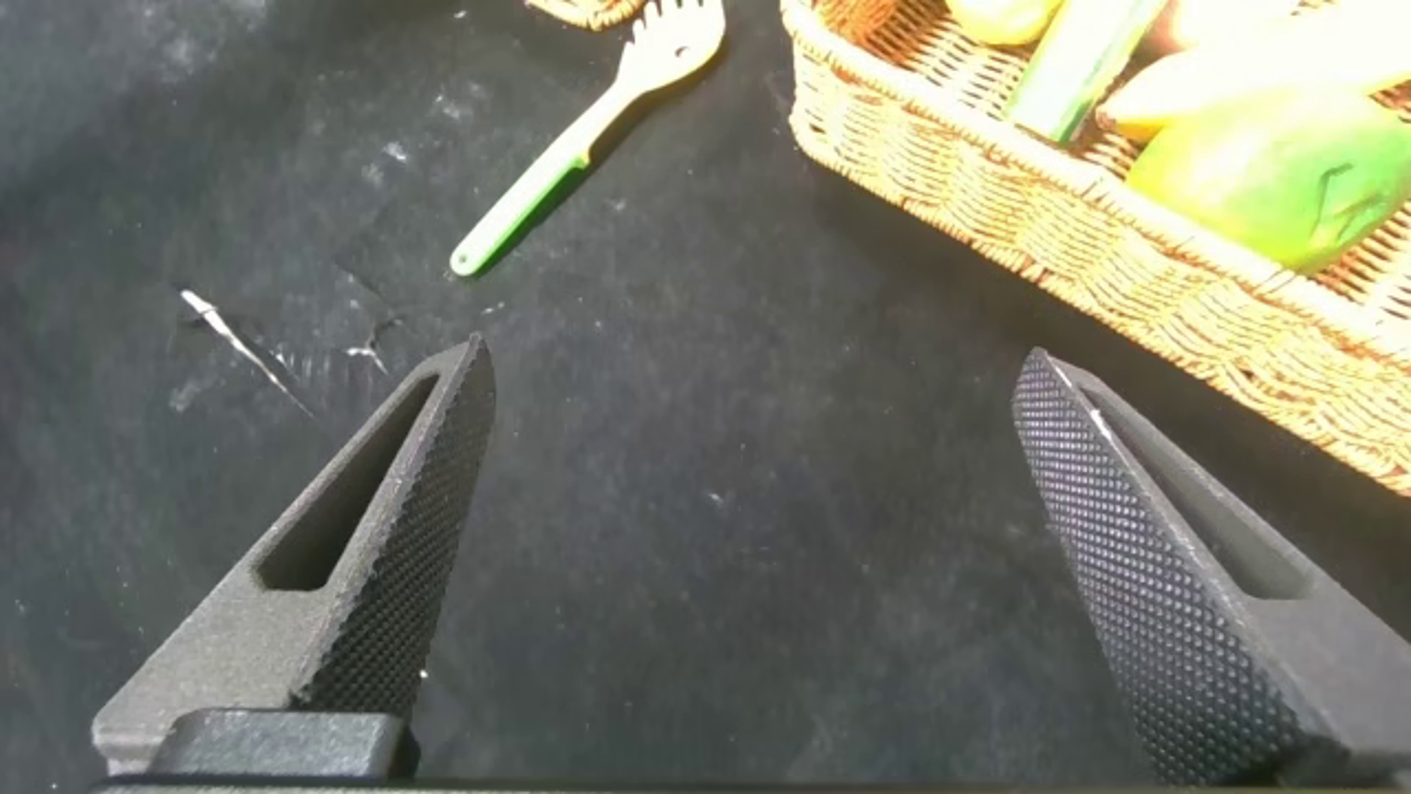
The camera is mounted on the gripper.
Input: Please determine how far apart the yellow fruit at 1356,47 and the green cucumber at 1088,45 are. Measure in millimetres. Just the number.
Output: 90
